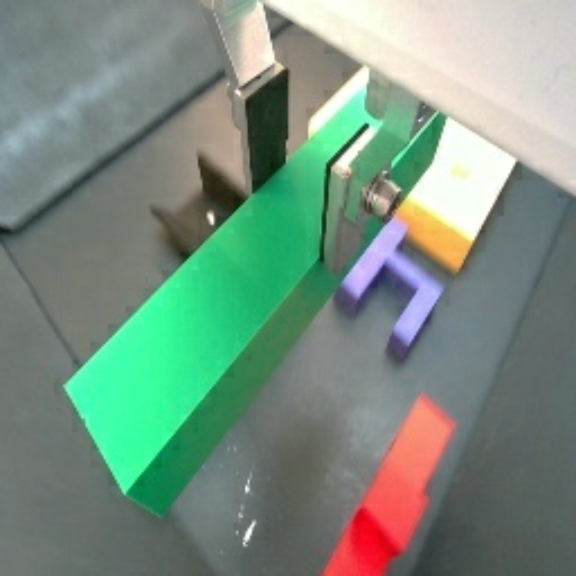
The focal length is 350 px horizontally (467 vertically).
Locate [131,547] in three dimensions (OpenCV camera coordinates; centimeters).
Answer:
(-11.9, 15.4, 27.5)

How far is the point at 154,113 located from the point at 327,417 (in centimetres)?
44.6

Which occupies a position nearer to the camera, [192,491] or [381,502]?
[381,502]

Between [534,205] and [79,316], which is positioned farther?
[534,205]

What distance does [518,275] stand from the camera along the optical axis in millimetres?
422

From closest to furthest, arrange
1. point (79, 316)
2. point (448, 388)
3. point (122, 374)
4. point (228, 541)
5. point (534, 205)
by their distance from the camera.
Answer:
point (122, 374)
point (228, 541)
point (448, 388)
point (79, 316)
point (534, 205)

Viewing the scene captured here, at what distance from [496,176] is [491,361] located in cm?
16.8

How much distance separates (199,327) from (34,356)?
33.2cm

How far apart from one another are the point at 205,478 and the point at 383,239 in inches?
10.75

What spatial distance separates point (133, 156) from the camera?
53.2cm

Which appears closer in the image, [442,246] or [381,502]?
[381,502]

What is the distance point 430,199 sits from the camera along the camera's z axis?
15.98 inches

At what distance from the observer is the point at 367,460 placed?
1.094ft

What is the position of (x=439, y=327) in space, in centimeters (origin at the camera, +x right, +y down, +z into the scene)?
(17.8, 3.3, 39.3)

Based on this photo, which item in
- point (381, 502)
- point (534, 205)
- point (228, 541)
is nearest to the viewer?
point (381, 502)

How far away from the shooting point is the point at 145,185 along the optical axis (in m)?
0.504

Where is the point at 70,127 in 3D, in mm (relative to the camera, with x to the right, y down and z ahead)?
(-302, -173, 499)

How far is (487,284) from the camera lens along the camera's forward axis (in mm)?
417

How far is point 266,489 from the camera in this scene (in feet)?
1.063

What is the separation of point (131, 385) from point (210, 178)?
0.381 meters

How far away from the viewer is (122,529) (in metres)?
0.281

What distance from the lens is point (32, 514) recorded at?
0.252 metres

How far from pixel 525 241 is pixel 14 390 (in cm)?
58.1
